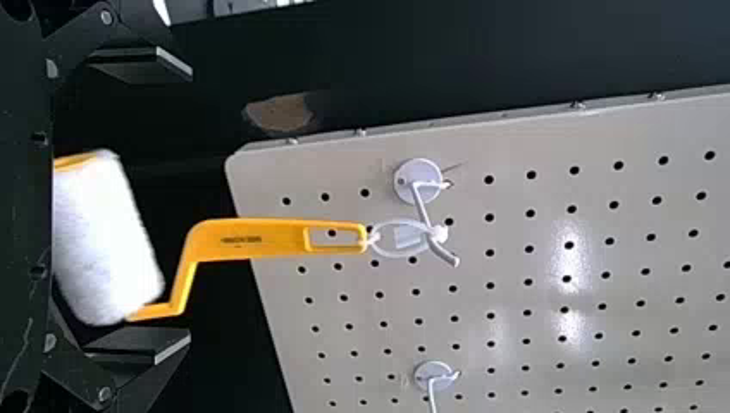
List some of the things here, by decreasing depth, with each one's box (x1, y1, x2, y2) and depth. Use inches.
- white hook: [413, 361, 461, 413]; 12.7 in
- white pegboard: [227, 88, 730, 413]; 10.7 in

